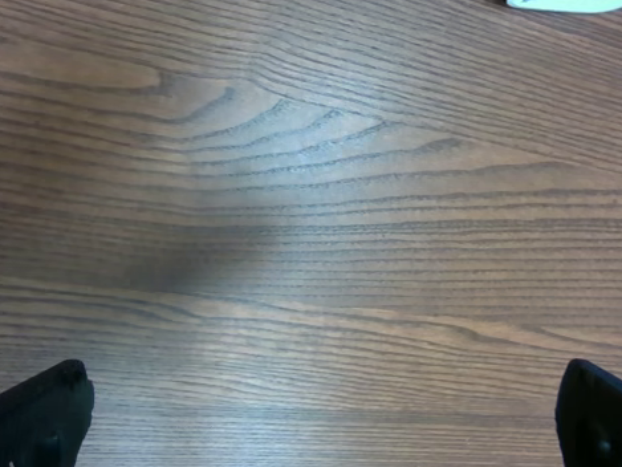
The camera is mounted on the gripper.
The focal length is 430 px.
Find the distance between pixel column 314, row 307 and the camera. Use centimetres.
27.5 centimetres
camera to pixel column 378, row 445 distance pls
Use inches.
12.1 inches
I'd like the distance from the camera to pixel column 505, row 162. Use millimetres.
291 millimetres
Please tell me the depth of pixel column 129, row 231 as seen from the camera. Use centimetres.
23.8 centimetres
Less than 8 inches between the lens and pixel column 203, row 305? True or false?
false
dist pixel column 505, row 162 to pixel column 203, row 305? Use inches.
8.6 inches
